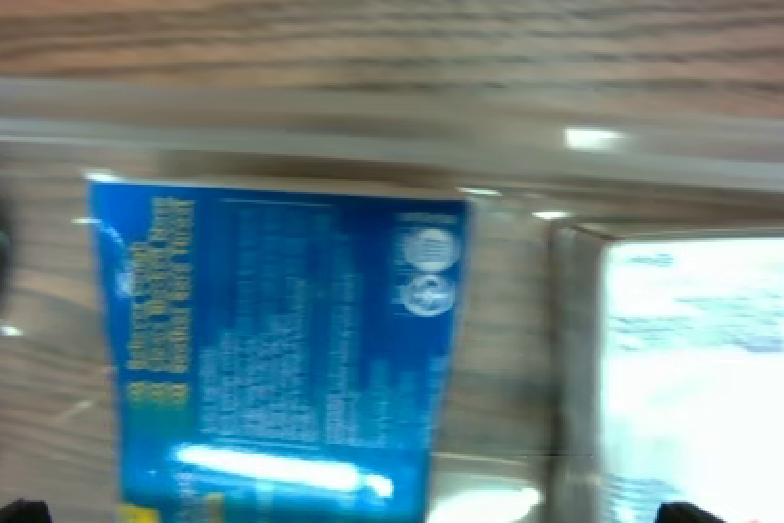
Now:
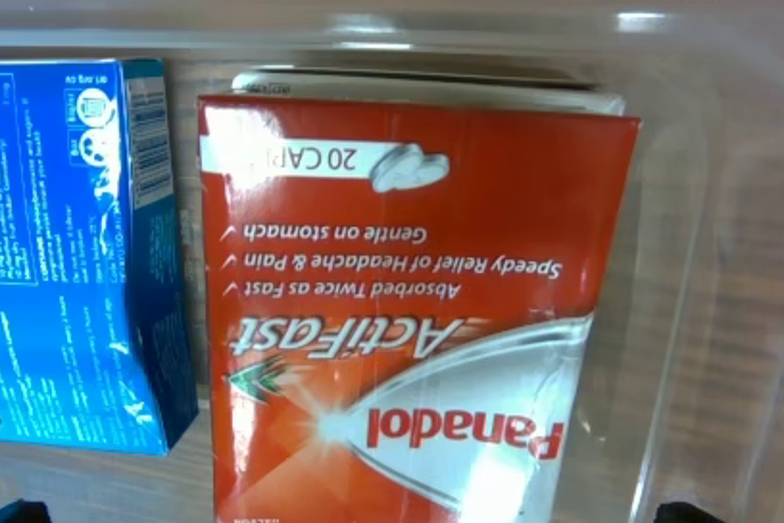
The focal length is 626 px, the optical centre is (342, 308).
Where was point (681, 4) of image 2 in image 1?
out of view
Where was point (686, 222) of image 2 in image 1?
out of view
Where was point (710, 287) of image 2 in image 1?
out of view
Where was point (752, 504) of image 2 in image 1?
out of view
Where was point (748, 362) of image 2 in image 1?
out of view
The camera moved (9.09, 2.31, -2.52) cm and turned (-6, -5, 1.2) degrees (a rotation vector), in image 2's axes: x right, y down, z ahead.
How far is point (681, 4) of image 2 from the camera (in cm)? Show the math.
In image 1: out of view, so can't triangulate
Depth: about 15.1 cm
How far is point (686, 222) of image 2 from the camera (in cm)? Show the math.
In image 1: out of view, so can't triangulate
Depth: about 16.9 cm
